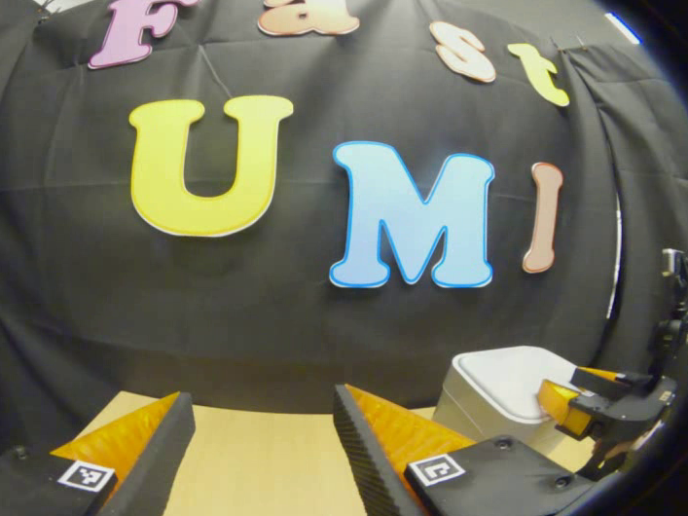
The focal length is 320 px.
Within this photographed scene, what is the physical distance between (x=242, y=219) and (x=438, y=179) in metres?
0.43

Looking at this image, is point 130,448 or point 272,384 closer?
point 130,448

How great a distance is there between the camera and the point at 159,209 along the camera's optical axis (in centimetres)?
54.9

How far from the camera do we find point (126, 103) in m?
0.52

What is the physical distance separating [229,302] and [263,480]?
417 millimetres

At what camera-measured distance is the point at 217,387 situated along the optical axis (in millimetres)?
611

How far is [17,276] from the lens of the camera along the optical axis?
47.3cm

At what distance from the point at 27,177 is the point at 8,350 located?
59.8 centimetres

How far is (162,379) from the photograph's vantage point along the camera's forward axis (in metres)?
0.58

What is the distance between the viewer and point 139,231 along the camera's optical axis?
546 mm

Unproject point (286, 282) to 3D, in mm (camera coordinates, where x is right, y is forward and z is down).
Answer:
(-115, 617, 57)

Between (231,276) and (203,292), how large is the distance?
0.229 feet

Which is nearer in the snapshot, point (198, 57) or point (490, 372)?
point (490, 372)

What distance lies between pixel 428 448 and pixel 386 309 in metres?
0.57

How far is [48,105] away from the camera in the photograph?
0.46 metres

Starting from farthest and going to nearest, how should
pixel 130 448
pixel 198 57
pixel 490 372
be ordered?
pixel 198 57 > pixel 490 372 > pixel 130 448

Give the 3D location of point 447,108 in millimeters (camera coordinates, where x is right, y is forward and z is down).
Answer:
(281, 664, -405)

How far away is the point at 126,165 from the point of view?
20.83 inches

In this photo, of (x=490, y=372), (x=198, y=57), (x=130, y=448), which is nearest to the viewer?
(x=130, y=448)

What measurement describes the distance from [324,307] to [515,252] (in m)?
0.50

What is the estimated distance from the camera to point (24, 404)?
45.9cm

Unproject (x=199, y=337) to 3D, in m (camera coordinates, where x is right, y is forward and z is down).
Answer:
(-0.301, 0.590, 0.196)

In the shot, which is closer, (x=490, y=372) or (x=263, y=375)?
(x=490, y=372)
